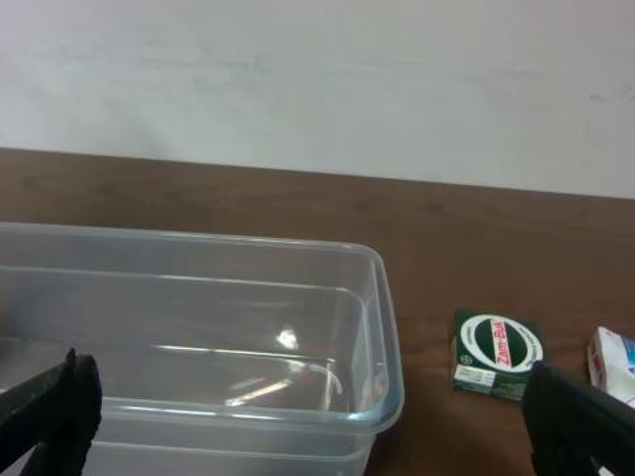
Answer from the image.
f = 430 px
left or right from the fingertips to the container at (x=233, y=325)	left
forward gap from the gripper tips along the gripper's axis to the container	0.18 m
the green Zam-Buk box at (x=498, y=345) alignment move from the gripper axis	right 0.13 m; down 0.12 m
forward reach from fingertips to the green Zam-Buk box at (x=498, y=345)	0.17 m
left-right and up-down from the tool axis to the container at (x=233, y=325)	left 0.06 m; down 0.11 m
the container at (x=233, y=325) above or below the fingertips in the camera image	above
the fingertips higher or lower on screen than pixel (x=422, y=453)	higher
